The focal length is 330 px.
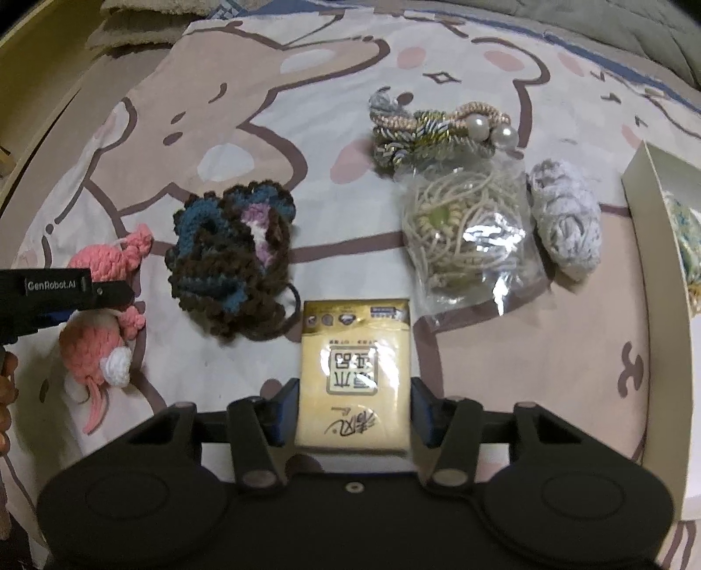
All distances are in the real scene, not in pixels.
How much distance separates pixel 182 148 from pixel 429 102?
233 millimetres

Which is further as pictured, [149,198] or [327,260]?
[149,198]

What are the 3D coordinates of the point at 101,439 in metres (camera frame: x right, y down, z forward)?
(-0.192, 0.100, 0.173)

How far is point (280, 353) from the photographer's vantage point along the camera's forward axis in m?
0.18

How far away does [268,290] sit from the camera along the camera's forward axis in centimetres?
17.6

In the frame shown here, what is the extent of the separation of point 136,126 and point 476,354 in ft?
1.41

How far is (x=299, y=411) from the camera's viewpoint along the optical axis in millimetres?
119

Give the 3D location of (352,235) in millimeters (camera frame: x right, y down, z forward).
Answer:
(-4, -43, 198)

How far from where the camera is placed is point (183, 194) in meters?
0.23

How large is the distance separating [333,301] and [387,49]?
0.31 meters

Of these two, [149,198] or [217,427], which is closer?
[217,427]

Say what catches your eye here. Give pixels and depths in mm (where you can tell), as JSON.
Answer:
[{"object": "floral pouch", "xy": [688, 246]}, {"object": "white box", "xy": [657, 272]}, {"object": "toy", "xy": [92, 345], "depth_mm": 171}, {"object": "yellow tissue pack", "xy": [355, 368], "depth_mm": 122}, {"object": "blue-brown crochet scrunchie", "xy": [232, 259], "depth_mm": 159}, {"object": "grey knitted scrunchie", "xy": [565, 224], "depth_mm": 153}]

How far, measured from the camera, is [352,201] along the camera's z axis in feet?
0.68

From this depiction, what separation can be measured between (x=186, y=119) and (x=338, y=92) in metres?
0.17

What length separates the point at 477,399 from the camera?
15.8cm

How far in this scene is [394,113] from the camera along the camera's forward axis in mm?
190

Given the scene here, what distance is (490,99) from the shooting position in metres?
0.23

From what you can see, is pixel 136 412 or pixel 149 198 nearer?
pixel 136 412
